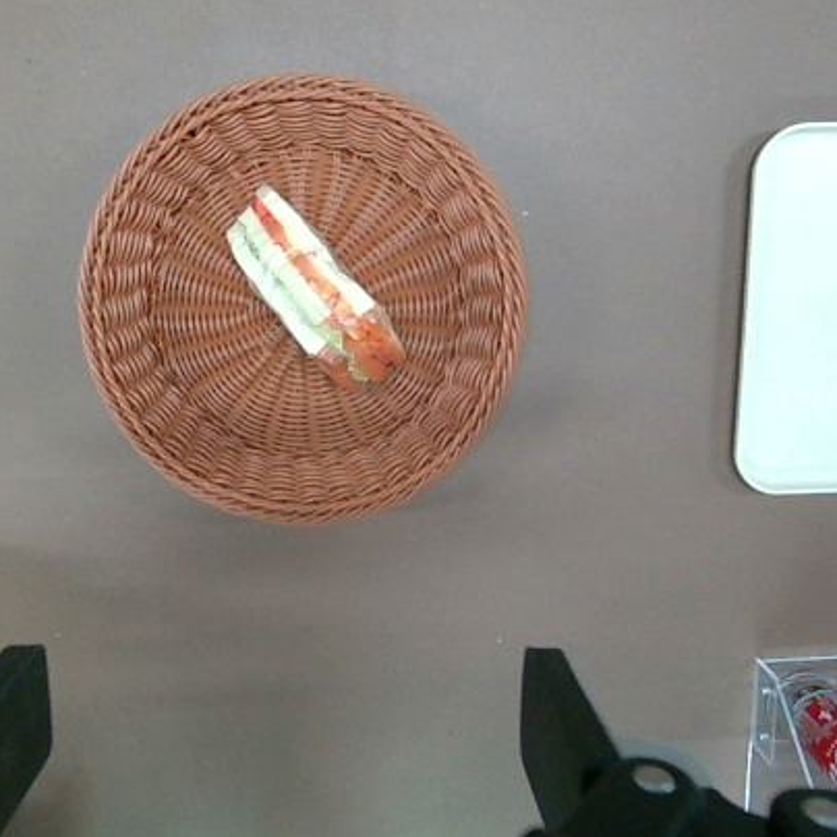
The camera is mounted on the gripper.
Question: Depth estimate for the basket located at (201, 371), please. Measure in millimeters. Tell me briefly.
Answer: The z-distance from the camera to the basket located at (201, 371) is 574 millimeters.

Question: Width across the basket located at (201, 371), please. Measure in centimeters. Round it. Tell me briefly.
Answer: In reality, the basket located at (201, 371) is 29 centimeters wide.

